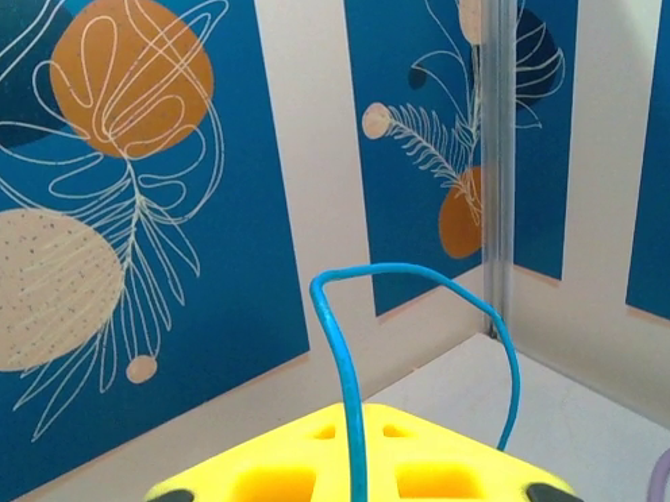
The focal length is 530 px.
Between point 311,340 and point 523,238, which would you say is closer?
point 311,340

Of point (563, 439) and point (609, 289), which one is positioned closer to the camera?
point (563, 439)

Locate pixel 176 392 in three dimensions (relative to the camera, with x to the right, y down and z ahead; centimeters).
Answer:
(-19.9, 17.7, 67.9)

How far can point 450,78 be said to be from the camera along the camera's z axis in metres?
0.801

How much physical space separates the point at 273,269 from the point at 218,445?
10.14 inches

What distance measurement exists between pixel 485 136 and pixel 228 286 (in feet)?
1.625

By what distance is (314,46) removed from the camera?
2.142 feet

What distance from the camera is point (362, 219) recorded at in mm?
777

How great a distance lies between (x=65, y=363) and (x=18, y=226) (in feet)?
0.531

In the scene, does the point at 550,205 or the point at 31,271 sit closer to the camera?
the point at 31,271

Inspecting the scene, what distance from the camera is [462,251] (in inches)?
36.61

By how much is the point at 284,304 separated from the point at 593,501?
46.2 cm

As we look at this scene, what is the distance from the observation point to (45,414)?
593 millimetres

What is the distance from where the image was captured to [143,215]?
23.33 inches

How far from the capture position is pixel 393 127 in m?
0.762

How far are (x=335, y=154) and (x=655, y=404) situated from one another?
2.050 feet

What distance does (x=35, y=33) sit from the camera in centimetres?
48.7

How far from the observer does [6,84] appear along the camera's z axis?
1.593 feet

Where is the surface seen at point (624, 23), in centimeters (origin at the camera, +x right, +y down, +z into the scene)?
(38.0, -29.8, 66.9)

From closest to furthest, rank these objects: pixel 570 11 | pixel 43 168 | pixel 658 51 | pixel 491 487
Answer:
1. pixel 491 487
2. pixel 43 168
3. pixel 658 51
4. pixel 570 11

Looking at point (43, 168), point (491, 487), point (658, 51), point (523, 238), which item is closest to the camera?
point (491, 487)

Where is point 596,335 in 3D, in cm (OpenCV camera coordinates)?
(42.9, 13.8, 86.0)

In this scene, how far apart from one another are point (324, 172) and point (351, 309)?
0.223 m
